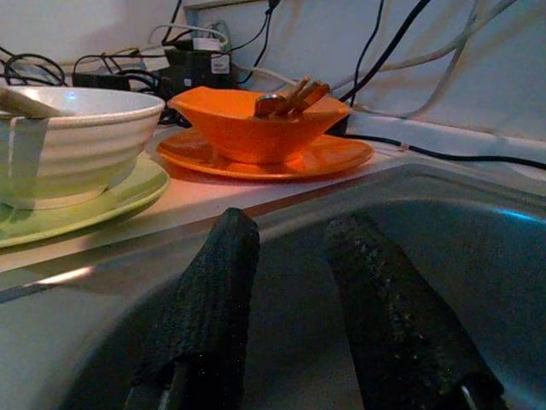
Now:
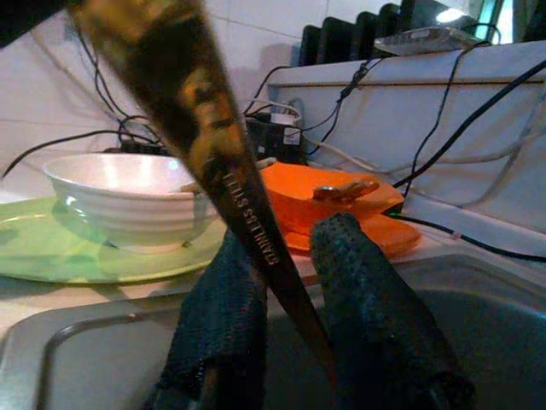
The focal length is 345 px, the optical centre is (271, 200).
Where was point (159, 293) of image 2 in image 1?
[78, 250]
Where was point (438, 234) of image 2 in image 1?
[386, 148]
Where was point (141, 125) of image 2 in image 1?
[35, 67]
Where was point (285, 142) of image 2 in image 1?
[213, 71]
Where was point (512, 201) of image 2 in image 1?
[456, 103]
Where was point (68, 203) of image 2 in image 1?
out of view
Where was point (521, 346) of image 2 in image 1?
[476, 242]
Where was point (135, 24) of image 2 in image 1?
moved
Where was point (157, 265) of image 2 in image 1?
[71, 217]
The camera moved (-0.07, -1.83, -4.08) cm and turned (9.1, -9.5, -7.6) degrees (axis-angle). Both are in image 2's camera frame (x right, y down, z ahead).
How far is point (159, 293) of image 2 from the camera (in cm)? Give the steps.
In image 1: (78, 250)
Lens distortion: small
With the camera's turn undone = (78, 250) rotated by (-9.1, 9.5, 7.6) degrees = (135, 280)
Disparity in x = 135 − 159 = -24 px
Pixels from centre = 135 − 271 = -136 px
Depth = (focal length × move right − pixels from centre × move ahead) ÷ disparity = (345 × (-0.07) − (-136) × (-4.08)) ÷ (-24) = (-24.15 − 554.88) ÷ (-24) = -579.03 ÷ (-24) = 24.1 cm
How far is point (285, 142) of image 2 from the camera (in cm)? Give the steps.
In image 1: (213, 71)
Lens distortion: small
With the camera's turn undone = (213, 71) rotated by (-9.1, 9.5, 7.6) degrees = (285, 129)
Disparity in y = 129 − 142 = -13 px
Pixels from centre = 129 − 200 = -71 px
Depth = (focal length × move down − pixels from centre × move ahead) ÷ disparity = (345 × (-1.83) − (-71) × (-4.08)) ÷ (-13) = (-631.35 − 289.68) ÷ (-13) = -921.03 ÷ (-13) = 70.8 cm
